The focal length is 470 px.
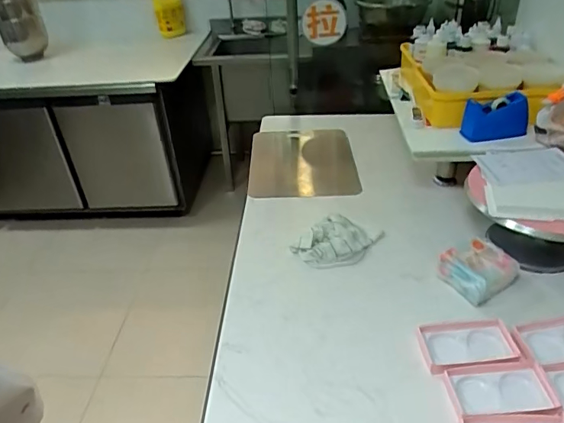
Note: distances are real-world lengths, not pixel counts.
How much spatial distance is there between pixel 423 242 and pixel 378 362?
0.350 m

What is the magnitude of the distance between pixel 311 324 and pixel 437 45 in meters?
0.866

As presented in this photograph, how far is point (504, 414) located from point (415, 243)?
0.430 metres

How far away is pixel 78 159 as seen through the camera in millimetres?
2524

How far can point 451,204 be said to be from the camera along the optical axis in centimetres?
108.5

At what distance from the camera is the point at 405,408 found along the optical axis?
0.693 m

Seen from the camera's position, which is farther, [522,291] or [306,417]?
[522,291]

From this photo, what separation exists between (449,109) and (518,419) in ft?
2.267

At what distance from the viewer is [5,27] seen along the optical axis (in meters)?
2.445

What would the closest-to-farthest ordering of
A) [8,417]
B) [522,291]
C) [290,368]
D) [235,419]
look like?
1. [8,417]
2. [235,419]
3. [290,368]
4. [522,291]

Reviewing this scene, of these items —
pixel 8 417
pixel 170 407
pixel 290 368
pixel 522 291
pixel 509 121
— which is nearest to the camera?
pixel 8 417

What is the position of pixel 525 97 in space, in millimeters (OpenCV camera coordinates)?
(548, -257, 1048)

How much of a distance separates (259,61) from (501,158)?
5.434 ft

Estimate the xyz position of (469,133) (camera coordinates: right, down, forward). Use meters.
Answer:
(0.435, -0.181, 1.080)

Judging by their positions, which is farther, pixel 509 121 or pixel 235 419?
pixel 509 121

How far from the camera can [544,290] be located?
901 millimetres

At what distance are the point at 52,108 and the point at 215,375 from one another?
202.5cm

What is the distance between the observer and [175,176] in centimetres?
246.5

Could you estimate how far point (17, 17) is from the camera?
2433 millimetres

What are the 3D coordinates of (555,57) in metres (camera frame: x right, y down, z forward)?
(0.688, -0.387, 1.171)

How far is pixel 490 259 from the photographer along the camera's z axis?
89.5cm

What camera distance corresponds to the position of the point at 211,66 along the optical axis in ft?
8.356

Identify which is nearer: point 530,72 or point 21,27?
point 530,72
